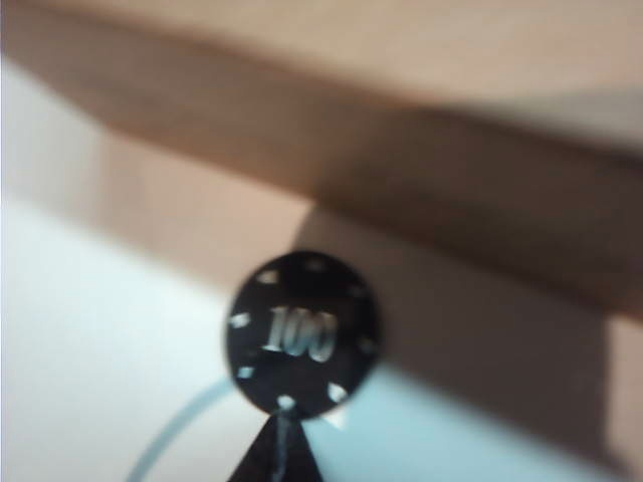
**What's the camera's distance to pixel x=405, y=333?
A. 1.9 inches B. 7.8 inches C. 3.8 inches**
C.

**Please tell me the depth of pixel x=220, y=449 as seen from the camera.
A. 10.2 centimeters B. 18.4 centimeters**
A.

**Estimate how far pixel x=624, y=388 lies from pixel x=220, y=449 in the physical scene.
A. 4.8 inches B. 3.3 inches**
B.

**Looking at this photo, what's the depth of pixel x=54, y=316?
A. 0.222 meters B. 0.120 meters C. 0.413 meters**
B.

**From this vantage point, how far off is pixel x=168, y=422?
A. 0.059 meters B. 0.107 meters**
B.

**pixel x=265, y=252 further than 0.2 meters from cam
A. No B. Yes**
A.

